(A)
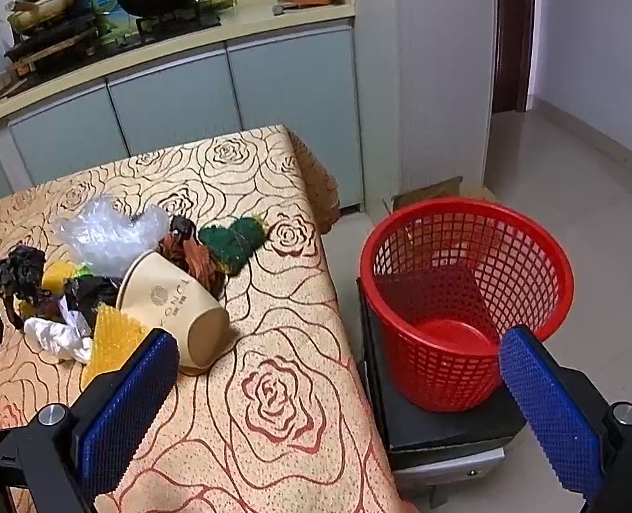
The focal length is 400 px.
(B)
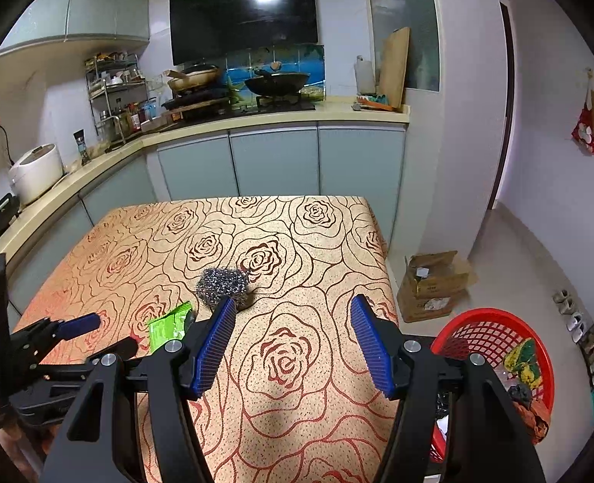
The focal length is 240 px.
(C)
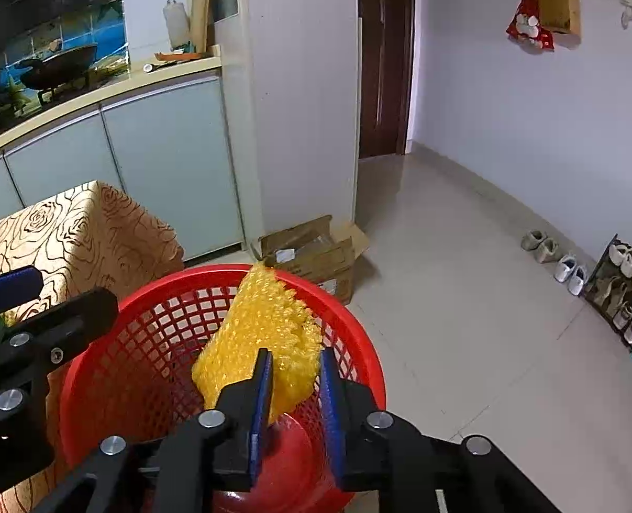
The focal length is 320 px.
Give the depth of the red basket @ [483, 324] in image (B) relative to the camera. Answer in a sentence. The estimated depth of the red basket @ [483, 324] in image (B) from the camera is 0.219 m.
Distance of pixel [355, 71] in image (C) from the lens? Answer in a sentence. The z-distance from the camera to pixel [355, 71] in image (C) is 0.780 m.
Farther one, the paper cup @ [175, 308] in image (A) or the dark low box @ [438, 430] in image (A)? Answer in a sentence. From the camera's viewpoint, the farther of the paper cup @ [175, 308] in image (A) and the dark low box @ [438, 430] in image (A) is the dark low box.
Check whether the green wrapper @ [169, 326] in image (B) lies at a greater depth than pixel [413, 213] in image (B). No
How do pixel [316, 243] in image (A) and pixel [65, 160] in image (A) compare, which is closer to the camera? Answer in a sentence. Comparing how far pixel [316, 243] in image (A) and pixel [65, 160] in image (A) are from the camera, the nearer is pixel [316, 243] in image (A).
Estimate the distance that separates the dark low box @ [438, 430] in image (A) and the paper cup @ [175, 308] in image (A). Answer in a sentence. The Euclidean distance from the dark low box @ [438, 430] in image (A) to the paper cup @ [175, 308] in image (A) measures 0.321 m.
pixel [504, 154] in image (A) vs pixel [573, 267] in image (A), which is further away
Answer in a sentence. When pixel [504, 154] in image (A) and pixel [573, 267] in image (A) are compared by camera distance, the farther is pixel [504, 154] in image (A).
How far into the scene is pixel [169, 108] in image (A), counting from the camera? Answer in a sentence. From the lens, pixel [169, 108] in image (A) is about 1.034 m away.
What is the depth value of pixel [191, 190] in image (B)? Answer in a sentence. The distance from the camera to pixel [191, 190] in image (B) comes out to 1.013 m.
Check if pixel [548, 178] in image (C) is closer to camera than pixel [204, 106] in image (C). No
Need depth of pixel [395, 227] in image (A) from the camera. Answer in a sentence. Along the camera's viewing axis, pixel [395, 227] in image (A) is 0.410 m out.
